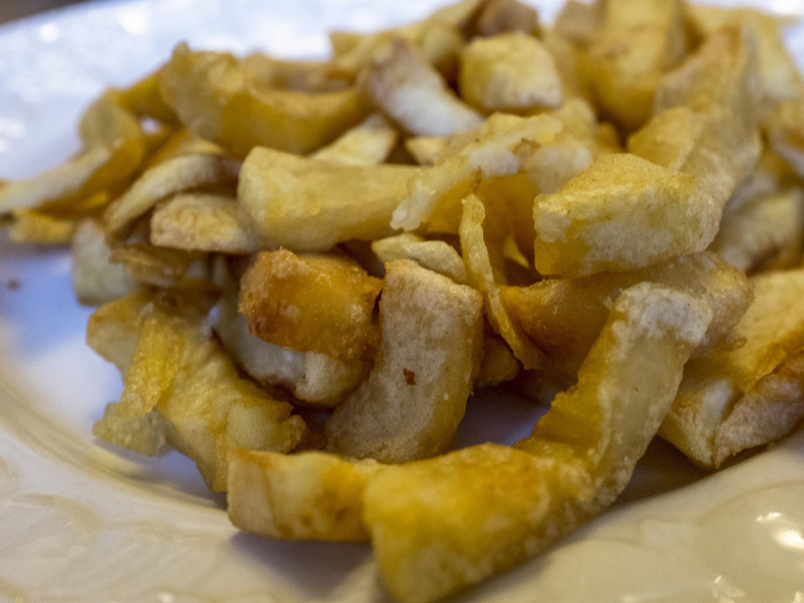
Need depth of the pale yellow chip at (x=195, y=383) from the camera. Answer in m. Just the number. 0.195
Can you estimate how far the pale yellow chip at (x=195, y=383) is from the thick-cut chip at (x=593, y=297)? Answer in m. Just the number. 0.081
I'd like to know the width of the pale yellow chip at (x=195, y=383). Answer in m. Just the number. 0.018
